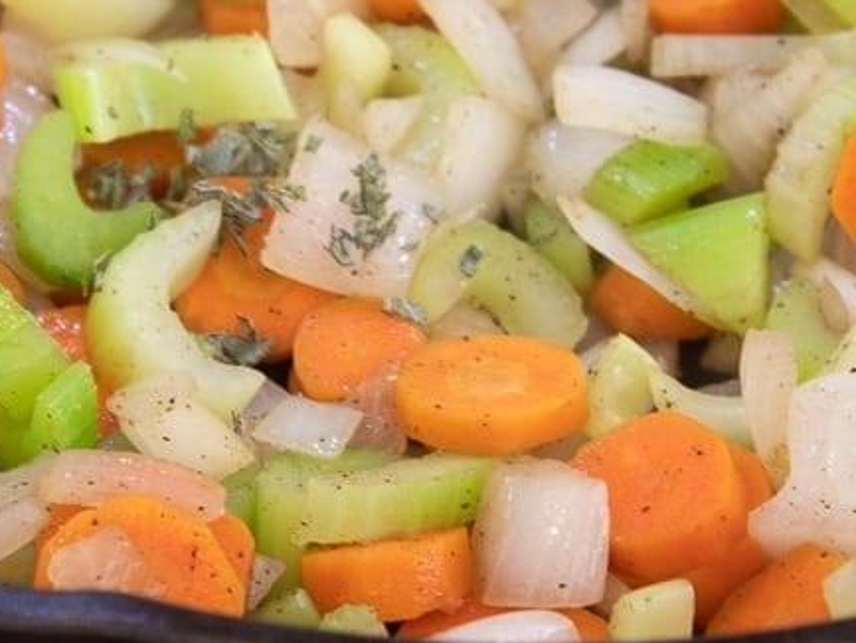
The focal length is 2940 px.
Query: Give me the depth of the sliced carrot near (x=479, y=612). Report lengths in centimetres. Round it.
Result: approx. 34 cm
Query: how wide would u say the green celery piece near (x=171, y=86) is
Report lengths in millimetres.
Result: approx. 12 mm
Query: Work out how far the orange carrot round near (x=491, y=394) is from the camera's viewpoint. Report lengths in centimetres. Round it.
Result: approx. 35 cm
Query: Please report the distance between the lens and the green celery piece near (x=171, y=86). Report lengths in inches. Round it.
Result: approx. 15 in
